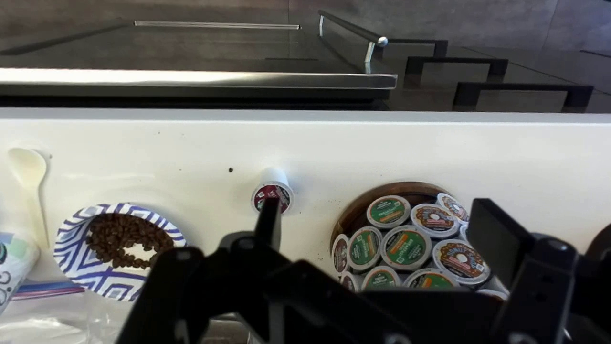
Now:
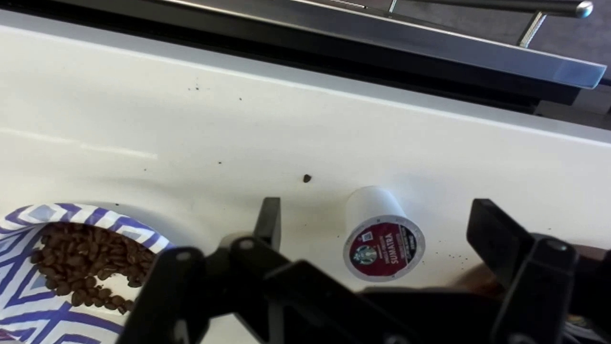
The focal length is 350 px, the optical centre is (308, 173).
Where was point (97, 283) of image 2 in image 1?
[125, 252]
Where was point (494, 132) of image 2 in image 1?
[326, 127]
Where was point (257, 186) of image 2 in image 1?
[204, 178]
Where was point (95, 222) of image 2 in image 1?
[119, 211]
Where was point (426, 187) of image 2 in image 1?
[300, 163]
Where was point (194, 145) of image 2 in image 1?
[164, 162]
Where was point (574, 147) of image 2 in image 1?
[374, 128]
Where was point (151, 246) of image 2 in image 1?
[150, 219]
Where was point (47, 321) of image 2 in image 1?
[100, 277]
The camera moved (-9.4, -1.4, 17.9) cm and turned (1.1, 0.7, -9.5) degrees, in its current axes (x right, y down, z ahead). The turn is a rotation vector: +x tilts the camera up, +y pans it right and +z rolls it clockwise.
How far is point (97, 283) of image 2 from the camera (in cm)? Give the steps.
Match in image 1: (125, 252)
Lens distortion: small
Without the rotation = (125, 252) rotated by (-1.1, -0.7, 9.5) degrees = (108, 228)
Disparity in y = 228 - 283 = -55 px
Pixels from centre = 228 - 173 = 55 px
Depth = (focal length * move down - pixels from centre * move ahead) / disparity = (350 * (-1.4) - 55 * 17.9) / (-55) = (-490 - 984.5) / (-55) = -1474.5 / (-55) = 26.8 cm
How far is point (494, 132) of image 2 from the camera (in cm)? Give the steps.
Match in image 1: (326, 127)
Lens distortion: small
Without the rotation = (326, 127) rotated by (-1.1, -0.7, 9.5) degrees = (328, 137)
Disparity in x = 328 - 494 = -166 px
Pixels from centre = 328 - 308 = 20 px
Depth = (focal length * move right - pixels from centre * move ahead) / disparity = (350 * (-9.4) - 20 * 17.9) / (-166) = (-3290 - 358) / (-166) = -3648 / (-166) = 22.0 cm
